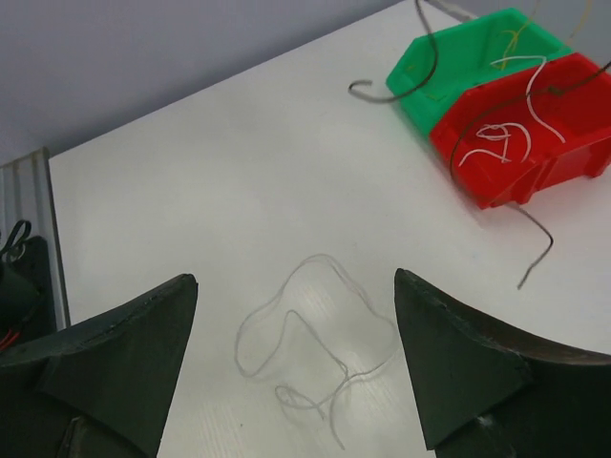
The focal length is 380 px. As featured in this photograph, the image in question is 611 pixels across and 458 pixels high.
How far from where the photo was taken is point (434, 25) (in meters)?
0.64

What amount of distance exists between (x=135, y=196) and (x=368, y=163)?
315 millimetres

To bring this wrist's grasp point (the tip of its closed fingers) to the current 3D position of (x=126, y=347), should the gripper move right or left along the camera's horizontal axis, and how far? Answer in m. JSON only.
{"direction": "left", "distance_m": 0.039}

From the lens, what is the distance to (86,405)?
0.08m

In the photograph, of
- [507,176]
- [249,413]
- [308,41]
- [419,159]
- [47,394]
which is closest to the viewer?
[47,394]

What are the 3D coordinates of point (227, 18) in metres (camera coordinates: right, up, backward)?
(-0.127, 0.339, -0.595)

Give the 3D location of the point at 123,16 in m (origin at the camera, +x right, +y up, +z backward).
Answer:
(-0.261, 0.305, -0.529)

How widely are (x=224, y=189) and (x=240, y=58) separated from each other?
0.964 ft

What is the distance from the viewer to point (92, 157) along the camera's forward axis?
57.2 centimetres

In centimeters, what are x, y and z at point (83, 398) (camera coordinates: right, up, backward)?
(-4.5, -3.3, -7.5)

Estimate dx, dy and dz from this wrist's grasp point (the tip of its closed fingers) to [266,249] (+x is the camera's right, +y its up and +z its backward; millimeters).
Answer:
(-41, -1, -278)

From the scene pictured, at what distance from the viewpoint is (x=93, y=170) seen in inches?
21.79

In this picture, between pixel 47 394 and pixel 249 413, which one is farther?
pixel 249 413

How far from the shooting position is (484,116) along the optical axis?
441 millimetres

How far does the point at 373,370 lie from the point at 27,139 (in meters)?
0.62

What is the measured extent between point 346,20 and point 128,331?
29.01 inches

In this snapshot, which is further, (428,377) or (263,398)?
(263,398)

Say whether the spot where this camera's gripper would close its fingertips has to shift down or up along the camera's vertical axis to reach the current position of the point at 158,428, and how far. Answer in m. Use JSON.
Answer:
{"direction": "down", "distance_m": 0.039}

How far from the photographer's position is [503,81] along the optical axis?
1.358ft

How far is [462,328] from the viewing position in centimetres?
8.7

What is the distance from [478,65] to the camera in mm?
531

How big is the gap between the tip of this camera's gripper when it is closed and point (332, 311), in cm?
23.5

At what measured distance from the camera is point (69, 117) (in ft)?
1.94

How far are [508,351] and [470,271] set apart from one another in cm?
33.2

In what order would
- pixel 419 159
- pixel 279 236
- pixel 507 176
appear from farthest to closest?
pixel 419 159
pixel 279 236
pixel 507 176

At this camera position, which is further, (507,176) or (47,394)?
(507,176)

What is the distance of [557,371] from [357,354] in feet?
1.02
